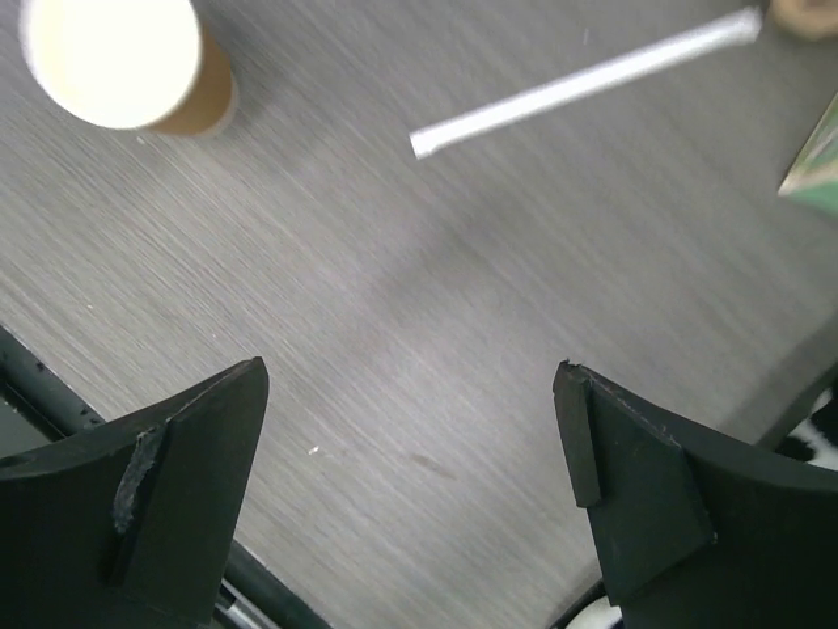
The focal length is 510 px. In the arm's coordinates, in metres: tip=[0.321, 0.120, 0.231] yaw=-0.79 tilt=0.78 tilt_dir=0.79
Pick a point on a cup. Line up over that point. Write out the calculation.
Cup: pixel (126, 64)
Going straight down, the gripper lands at: (419, 312)
Offset right in the image ~ -0.148 m
Offset up in the image ~ 0.133 m
Image right, in the arm's axes = (cos(yaw), sin(yaw)) = (cos(-0.79), sin(-0.79)) = (0.704, -0.710)
Image up, in the arm's axes = (-sin(yaw), cos(yaw)) = (0.710, 0.704)
Move = offset right * image right + offset up * image up = -0.148 * (0.704, -0.710) + 0.133 * (0.710, 0.704) = (-0.010, 0.199) m
Goal = tip + move = (0.321, 0.120) + (-0.010, 0.199) = (0.311, 0.319) m
Length of the move = sqrt((-0.010)**2 + 0.199**2) = 0.199 m
Lined up before moving (within 0.02 m)? 0.199 >= 0.02, so no
